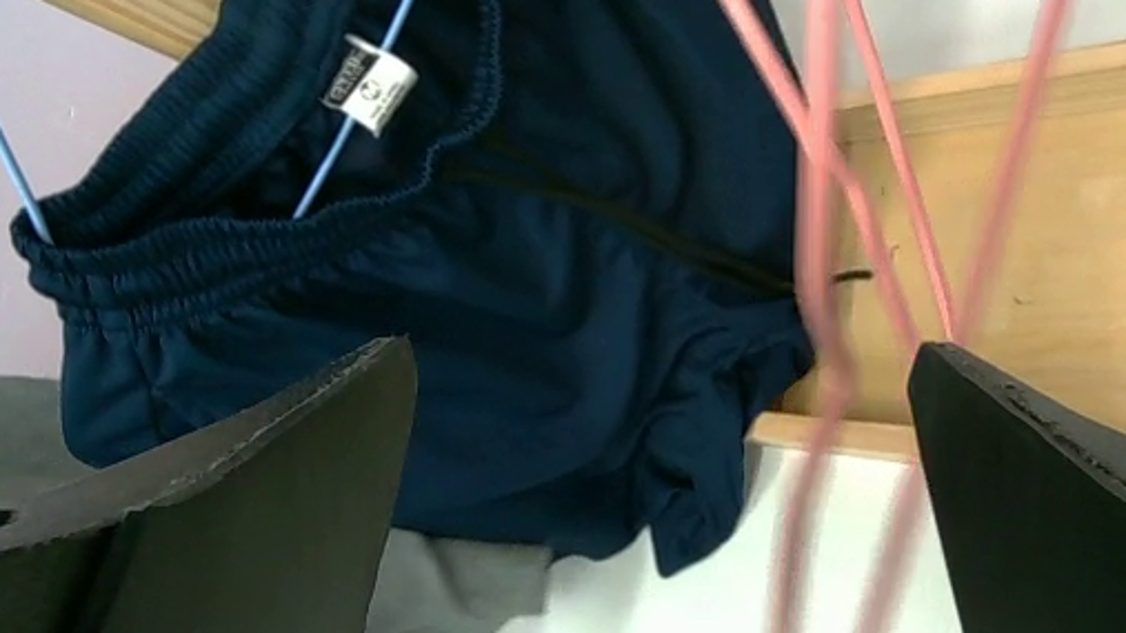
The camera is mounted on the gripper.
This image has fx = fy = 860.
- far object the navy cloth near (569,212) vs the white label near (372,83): navy cloth
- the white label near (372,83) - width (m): 0.027
